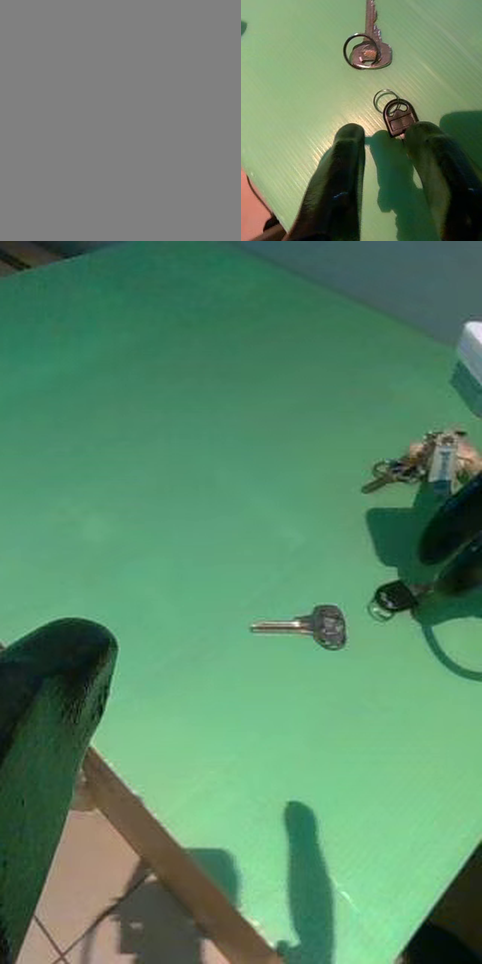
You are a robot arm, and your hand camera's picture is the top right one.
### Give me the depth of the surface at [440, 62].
approx. 5.5 in

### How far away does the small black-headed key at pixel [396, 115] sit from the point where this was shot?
approx. 5.3 in

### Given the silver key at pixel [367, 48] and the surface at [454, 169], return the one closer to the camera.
the surface at [454, 169]

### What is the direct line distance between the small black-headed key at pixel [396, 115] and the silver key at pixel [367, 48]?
approx. 2.0 in

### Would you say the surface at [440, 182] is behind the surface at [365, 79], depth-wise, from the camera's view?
no

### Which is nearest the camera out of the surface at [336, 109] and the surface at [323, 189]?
the surface at [323, 189]

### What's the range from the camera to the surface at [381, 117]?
approx. 5.6 in

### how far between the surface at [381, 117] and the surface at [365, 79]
approx. 1.1 in

